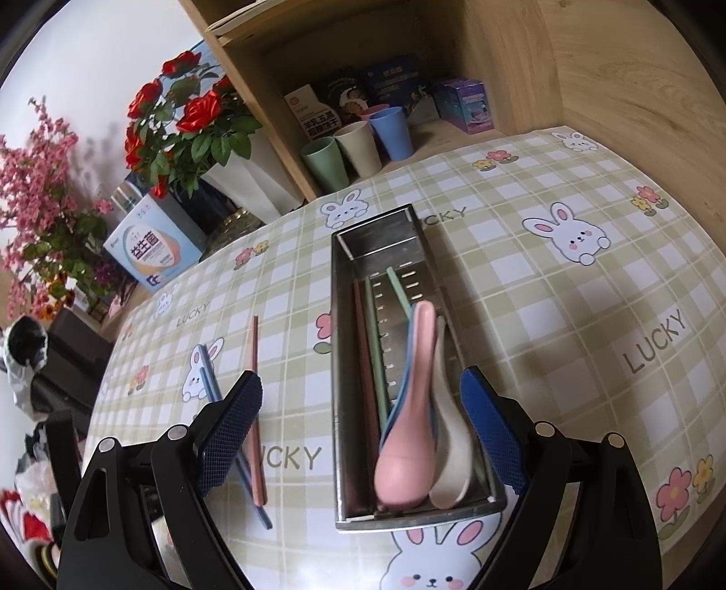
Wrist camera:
- What's the depth to point x=444, y=104? (Unit: cm) Answer in JSON.
- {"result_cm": 52.8}
- Camera-to-point x=576, y=385 range? (Unit: cm) Answer in JSON.
- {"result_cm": 14.9}
- Depth of point x=390, y=228 from the viewer? (Unit: cm) Answer in JSON.
- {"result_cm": 30.5}
- Who is nearer to the camera, point x=373, y=81 or point x=507, y=365? Answer in JSON.
- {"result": "point x=507, y=365"}
- Is it more than 4 centimeters from the camera to point x=527, y=447? Answer in JSON.
- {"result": true}
- Estimate depth: point x=472, y=185. (Unit: cm) Answer in JSON.
- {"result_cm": 33.8}
